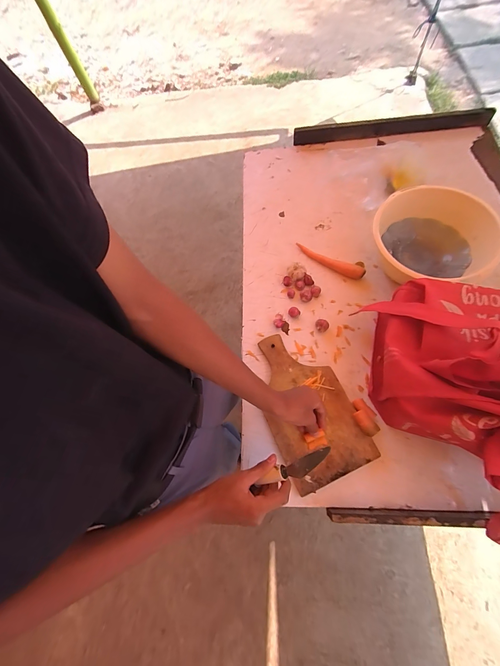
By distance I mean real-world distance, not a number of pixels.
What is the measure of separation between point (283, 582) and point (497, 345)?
1177mm

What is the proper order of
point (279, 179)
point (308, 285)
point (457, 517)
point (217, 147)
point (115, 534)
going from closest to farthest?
point (115, 534)
point (457, 517)
point (308, 285)
point (279, 179)
point (217, 147)

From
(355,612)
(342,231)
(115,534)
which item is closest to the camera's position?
(115,534)

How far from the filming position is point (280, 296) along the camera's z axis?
26.30 inches

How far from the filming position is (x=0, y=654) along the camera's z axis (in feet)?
3.541

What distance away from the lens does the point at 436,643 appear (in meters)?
0.961

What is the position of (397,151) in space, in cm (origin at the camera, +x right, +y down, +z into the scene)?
(36.3, -44.7, 69.2)

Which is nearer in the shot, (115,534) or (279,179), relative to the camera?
(115,534)

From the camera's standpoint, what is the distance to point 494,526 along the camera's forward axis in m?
0.422

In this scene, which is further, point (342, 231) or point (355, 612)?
point (355, 612)

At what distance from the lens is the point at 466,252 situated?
63.9 cm

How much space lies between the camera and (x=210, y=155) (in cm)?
203.7

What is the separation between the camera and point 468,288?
508mm

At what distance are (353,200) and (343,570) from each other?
1291mm

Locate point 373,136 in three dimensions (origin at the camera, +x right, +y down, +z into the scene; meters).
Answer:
(0.366, -0.583, 0.833)

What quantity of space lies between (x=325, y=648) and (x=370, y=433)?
1011mm

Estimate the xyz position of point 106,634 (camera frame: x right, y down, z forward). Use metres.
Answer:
(-0.557, 1.168, 1.090)

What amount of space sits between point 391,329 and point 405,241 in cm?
31.5

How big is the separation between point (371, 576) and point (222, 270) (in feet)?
5.079

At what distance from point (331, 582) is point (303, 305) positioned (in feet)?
3.553

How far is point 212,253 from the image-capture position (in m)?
1.722

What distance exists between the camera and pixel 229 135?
2.129 metres

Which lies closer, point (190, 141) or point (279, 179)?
point (279, 179)
